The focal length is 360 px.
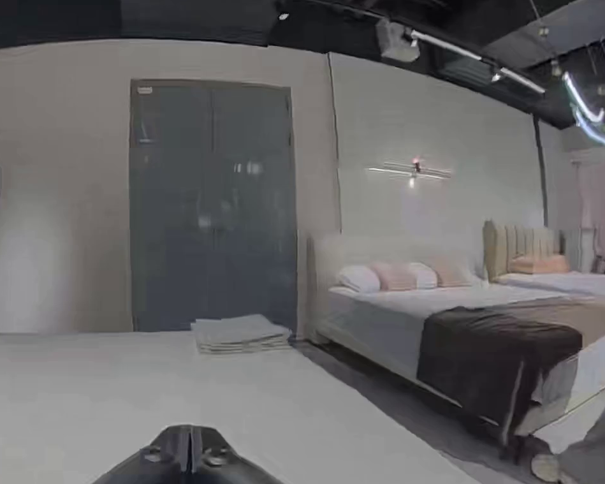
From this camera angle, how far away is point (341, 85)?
3.467 meters

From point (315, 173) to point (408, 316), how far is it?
175.4cm

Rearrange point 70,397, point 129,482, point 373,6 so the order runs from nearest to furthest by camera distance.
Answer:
point 129,482 < point 70,397 < point 373,6

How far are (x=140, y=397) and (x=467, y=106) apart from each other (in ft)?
15.548

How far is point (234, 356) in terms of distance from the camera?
104.7 cm

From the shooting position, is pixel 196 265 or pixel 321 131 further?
pixel 321 131

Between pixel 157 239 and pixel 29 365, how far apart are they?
6.766 ft

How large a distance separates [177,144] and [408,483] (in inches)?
115.24

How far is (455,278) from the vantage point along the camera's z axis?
3193 mm

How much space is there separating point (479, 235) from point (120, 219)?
3874mm

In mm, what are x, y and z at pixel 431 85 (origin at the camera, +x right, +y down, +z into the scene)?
(1594, -1812, 3957)

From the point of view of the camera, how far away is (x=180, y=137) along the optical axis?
286.3 cm

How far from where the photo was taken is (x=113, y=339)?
3.739 feet

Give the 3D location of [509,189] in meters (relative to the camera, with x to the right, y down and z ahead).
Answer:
(2.786, -0.720, 4.408)

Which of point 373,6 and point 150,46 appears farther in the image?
point 373,6

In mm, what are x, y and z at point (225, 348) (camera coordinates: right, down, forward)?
(-227, 328, 1064)

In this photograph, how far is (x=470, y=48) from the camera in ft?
10.145

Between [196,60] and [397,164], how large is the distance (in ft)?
7.157

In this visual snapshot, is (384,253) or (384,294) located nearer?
(384,294)

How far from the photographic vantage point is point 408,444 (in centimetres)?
56.6

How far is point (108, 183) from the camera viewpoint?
8.564 feet

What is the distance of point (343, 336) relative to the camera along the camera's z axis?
2662mm

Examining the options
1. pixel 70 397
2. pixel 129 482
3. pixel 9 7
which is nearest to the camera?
pixel 129 482
